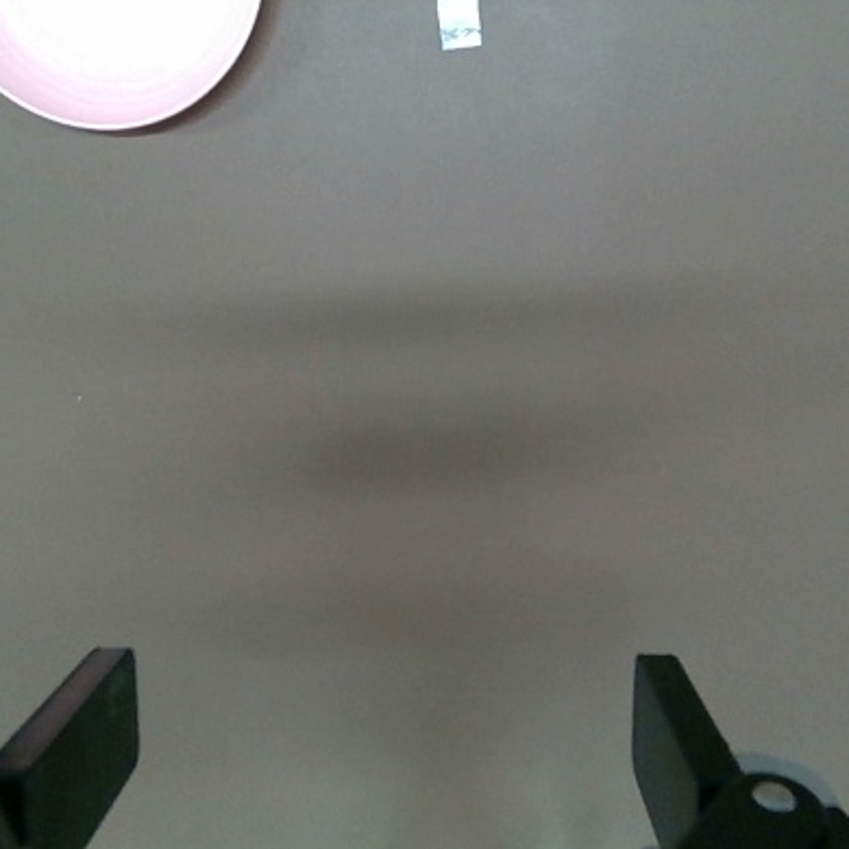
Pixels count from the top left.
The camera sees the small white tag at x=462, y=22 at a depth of 51 cm.
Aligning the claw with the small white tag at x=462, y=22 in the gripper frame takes 2 cm right and 23 cm up.
